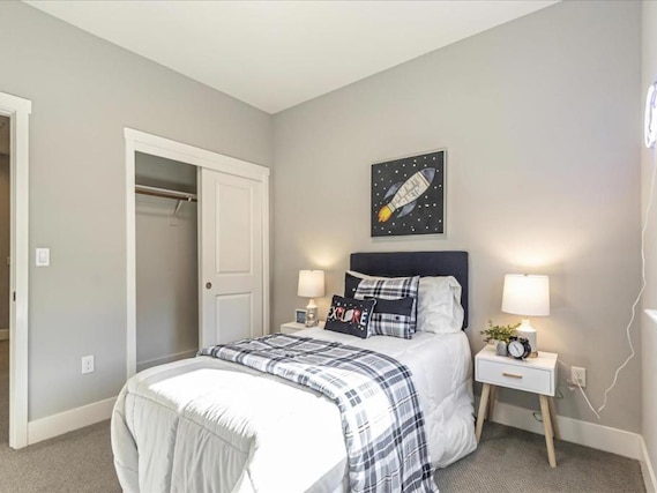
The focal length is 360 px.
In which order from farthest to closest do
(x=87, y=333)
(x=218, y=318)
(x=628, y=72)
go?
(x=218, y=318) > (x=87, y=333) > (x=628, y=72)

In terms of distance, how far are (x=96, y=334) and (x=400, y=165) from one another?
2706 mm

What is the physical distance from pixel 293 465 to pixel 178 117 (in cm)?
301

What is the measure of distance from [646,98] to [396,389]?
210 cm

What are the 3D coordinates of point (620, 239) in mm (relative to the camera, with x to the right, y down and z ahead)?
(1742, -41, 2180)

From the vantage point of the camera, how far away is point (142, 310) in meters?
3.66

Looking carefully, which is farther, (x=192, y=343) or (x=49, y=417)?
(x=192, y=343)

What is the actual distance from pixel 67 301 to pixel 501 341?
290 cm

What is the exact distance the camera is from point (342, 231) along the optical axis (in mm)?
3485

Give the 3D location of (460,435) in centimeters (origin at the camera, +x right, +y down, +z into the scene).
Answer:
(75, 107, 206)

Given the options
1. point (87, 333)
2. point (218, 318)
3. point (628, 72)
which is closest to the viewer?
point (628, 72)

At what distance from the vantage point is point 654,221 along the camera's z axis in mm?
1845

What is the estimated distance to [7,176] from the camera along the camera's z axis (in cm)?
516

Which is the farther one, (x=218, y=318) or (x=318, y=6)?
(x=218, y=318)

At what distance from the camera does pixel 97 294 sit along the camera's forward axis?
2.65 meters

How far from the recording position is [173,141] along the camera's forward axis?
3.13 metres

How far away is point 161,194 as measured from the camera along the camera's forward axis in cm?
361

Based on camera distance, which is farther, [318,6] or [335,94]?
[335,94]

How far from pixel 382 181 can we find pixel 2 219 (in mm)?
5479

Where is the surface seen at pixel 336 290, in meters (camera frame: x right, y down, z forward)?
(0.08, 0.43, 3.53)

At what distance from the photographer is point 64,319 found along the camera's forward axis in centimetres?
247

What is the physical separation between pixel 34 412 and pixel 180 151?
2187mm

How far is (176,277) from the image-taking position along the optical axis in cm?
395
